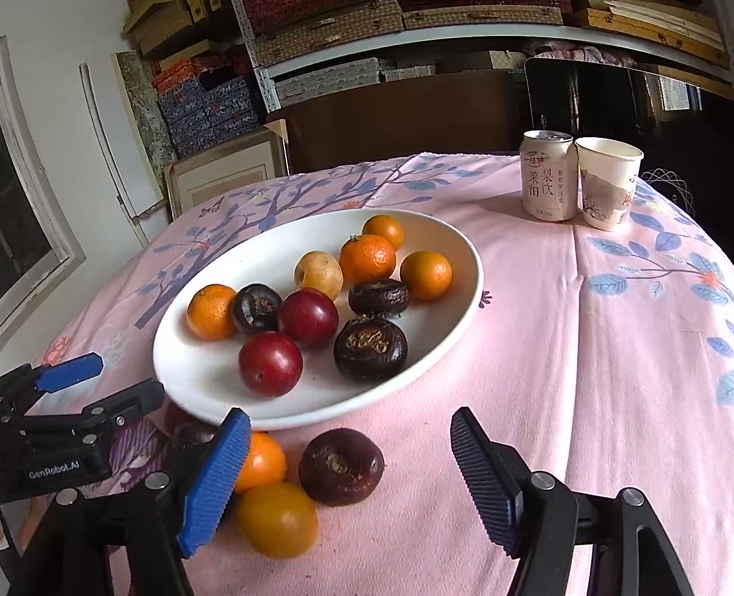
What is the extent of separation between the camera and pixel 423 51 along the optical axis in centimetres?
101.6

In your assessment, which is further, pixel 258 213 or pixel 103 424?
pixel 258 213

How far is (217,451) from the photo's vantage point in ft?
0.272

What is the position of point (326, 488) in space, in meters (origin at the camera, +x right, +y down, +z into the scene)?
(-0.018, 0.087, 0.138)

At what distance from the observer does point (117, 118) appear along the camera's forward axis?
1049 millimetres

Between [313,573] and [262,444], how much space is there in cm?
7.0

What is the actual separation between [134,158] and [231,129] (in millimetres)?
472

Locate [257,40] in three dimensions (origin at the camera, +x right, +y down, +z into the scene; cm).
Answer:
(-38.9, -97.0, 95.3)

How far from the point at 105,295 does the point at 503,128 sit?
113.7 cm

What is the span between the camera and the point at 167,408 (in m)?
0.221

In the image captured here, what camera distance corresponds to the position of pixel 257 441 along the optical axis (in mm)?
151

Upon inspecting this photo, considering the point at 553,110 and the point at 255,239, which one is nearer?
the point at 255,239

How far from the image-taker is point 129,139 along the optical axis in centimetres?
114.0

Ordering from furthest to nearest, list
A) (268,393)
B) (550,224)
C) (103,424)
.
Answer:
(550,224) → (268,393) → (103,424)

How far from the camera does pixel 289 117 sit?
1.129 metres

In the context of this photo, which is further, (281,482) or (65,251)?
(65,251)

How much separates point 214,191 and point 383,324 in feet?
4.445

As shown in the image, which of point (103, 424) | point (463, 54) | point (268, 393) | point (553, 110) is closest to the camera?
point (103, 424)

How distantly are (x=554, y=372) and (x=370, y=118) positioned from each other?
3.651 ft

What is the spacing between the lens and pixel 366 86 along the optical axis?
3.310 feet

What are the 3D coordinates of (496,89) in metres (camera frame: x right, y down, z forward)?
(0.416, -0.669, 0.885)

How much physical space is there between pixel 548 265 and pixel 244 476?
0.268 m

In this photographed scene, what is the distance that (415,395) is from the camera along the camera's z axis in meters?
0.191
